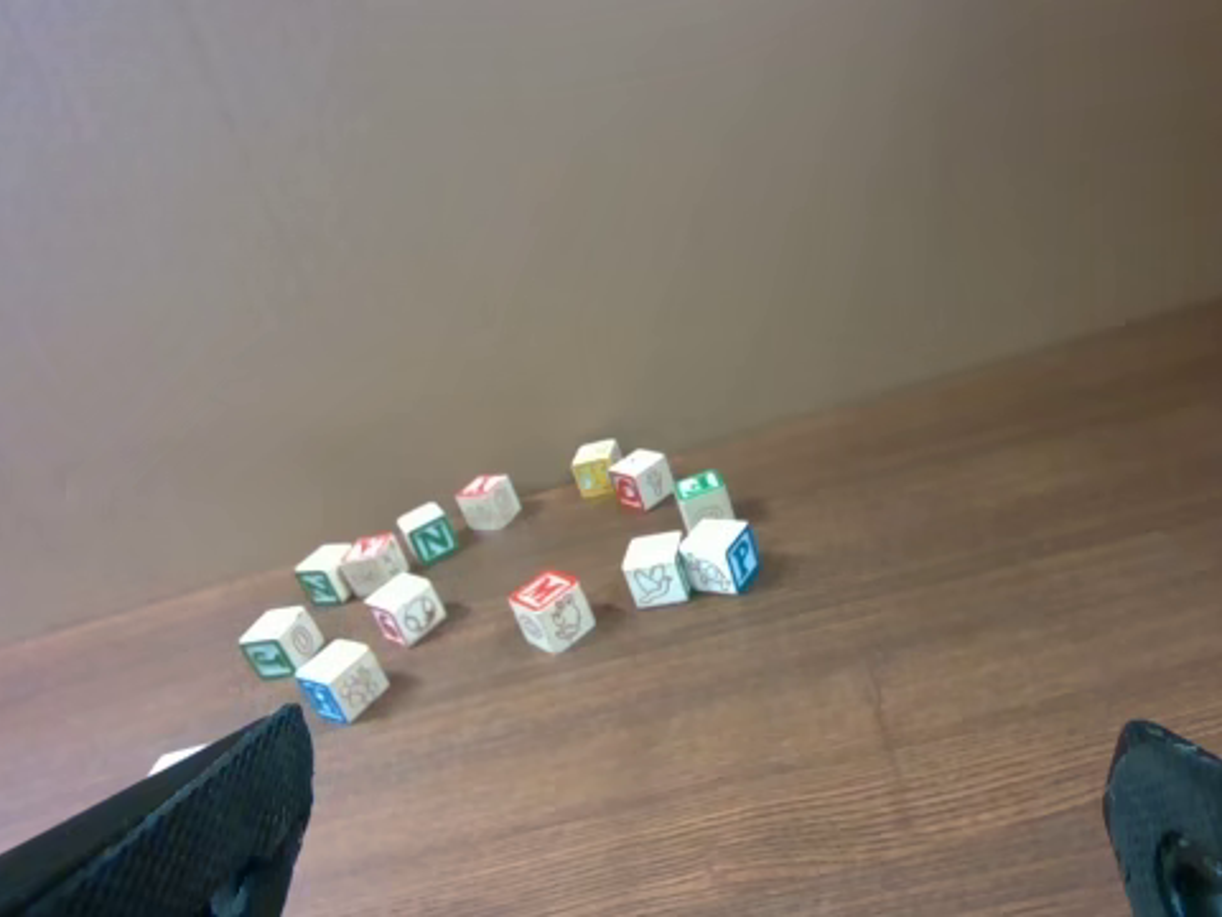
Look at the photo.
> Between the white-and-green cube @ (703, 492) and the airplane cube @ (342, 678), which would min() with key set to pixel x return, the white-and-green cube @ (703, 492) or the airplane cube @ (342, 678)?
the airplane cube
> After a 90-degree clockwise rotation of the image, is the airplane cube @ (342, 678) positioned above or below the white-and-green cube @ (703, 492)?
above
> If I flick the green-lettered cube @ (278, 645) sideways toward whichever left-or-right border of the image is closest, does it go right or left?
left
> In image coordinates where y increases downward, which object has the bigger y value: the airplane cube @ (342, 678) or the white-and-green cube @ (703, 492)?
the airplane cube
> After the wrist spins the camera 360 degrees about its viewing axis, where does the green-lettered cube @ (278, 645) appear, right or left?
left
